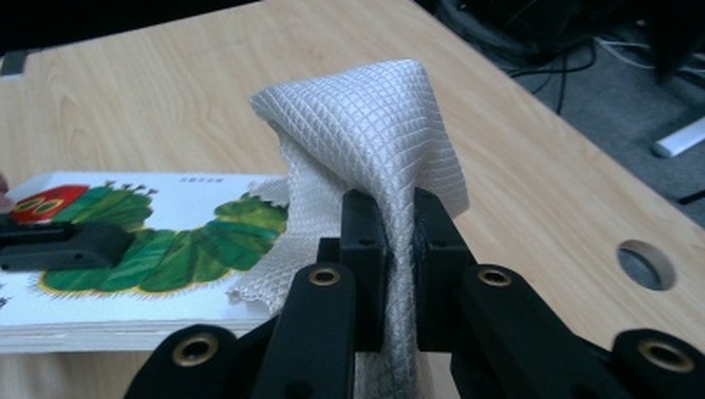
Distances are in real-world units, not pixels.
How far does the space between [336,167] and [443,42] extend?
18.68 inches

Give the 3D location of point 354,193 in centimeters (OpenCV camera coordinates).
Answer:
(0.1, -0.2, 10.4)

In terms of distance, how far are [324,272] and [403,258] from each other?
0.068 ft

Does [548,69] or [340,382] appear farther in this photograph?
[548,69]

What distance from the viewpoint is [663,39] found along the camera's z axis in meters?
1.38

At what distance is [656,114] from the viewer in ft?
4.55

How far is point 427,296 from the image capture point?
0.255ft

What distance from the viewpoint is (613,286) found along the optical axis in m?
0.32

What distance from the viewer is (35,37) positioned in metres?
1.07

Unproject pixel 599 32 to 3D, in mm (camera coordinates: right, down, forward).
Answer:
(1016, -688, 1562)

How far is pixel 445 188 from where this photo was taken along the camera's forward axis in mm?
142

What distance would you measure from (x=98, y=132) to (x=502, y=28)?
1.48 metres

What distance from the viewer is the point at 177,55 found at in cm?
45.7

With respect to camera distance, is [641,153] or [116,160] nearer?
[116,160]

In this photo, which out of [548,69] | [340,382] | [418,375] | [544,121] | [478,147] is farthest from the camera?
[548,69]

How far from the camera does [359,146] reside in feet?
0.31

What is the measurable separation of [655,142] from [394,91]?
1.58 metres

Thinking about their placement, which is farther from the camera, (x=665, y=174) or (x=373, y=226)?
(x=665, y=174)

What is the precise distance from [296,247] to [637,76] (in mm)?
1873

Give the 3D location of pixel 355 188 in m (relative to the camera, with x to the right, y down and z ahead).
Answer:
(0.001, -0.003, 0.104)

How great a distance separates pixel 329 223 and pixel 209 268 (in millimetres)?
64

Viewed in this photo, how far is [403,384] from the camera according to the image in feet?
0.25

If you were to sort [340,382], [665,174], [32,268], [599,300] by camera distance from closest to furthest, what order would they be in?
[340,382] → [32,268] → [599,300] → [665,174]
